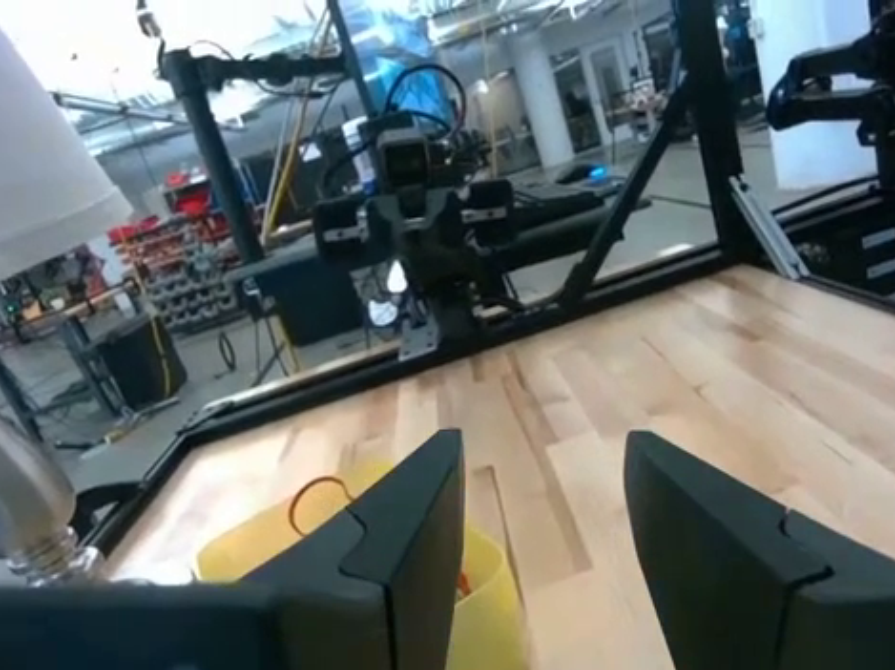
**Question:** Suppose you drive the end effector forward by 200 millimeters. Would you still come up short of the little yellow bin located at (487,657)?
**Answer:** No

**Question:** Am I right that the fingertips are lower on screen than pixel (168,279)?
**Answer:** Yes

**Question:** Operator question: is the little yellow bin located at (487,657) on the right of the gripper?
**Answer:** No

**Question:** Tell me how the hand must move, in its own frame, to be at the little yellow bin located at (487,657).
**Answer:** 12 millimeters left, 148 millimeters down and 96 millimeters forward

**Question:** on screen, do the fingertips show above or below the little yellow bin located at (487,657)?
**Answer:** Above

